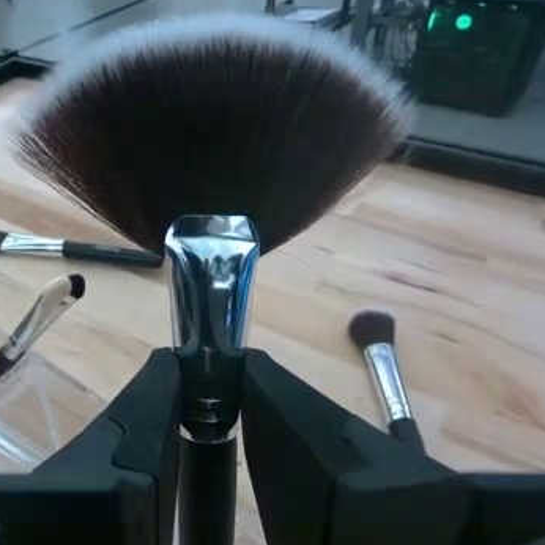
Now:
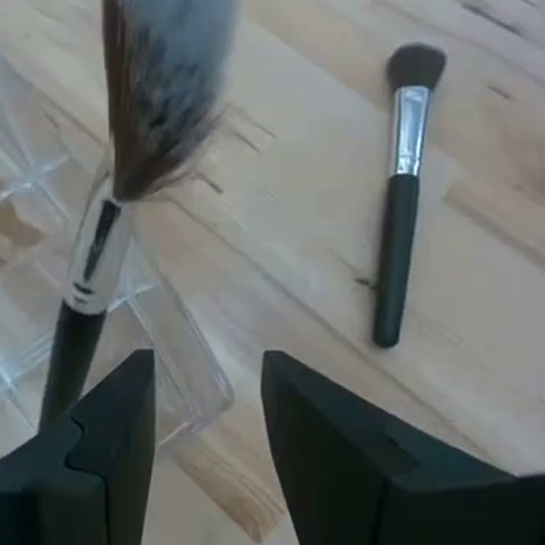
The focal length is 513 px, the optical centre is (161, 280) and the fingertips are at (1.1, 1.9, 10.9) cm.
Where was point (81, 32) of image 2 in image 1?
[84, 341]
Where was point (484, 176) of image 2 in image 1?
[465, 408]
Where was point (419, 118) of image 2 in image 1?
[393, 369]
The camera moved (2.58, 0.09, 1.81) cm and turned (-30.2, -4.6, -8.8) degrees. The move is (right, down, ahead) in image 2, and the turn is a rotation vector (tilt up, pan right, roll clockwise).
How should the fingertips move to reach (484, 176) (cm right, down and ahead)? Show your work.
Same point in image 1: (465, 408)
Lens distortion: small
Corrected for the turn = (465, 408) rotated by (30.2, 4.6, 8.8) degrees = (516, 183)
Shift in x = 516 − 484 = 32 px
Pixels from centre = 516 − 161 = 355 px
Depth = (focal length × move right − pixels from centre × move ahead) / shift = (513 × 2.58 − 355 × 1.81) / 32 = (1323.54 − 642.55) / 32 = 680.99 / 32 = 21.3 cm
Right of the camera ≈ 13.6 cm
Down from the camera ≈ -4.3 cm
Offset = (right, down, depth) − fingertips = (13.6, -4.3, 21.3) − (1.1, 1.9, 10.9) = (12.5, -6.2, 10.4) cm
Would closing now pinch that exact spot? no
